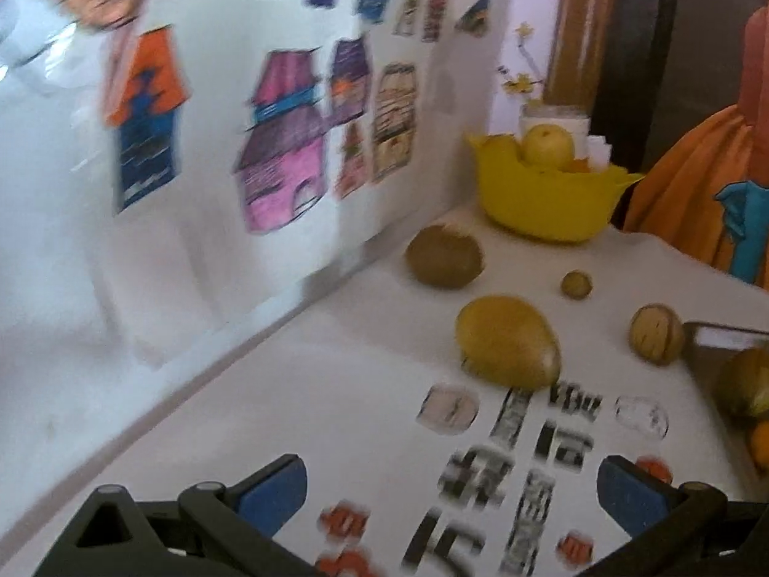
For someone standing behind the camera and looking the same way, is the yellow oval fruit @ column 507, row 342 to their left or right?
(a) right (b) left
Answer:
a
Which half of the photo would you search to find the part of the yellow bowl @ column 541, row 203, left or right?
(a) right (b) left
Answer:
a
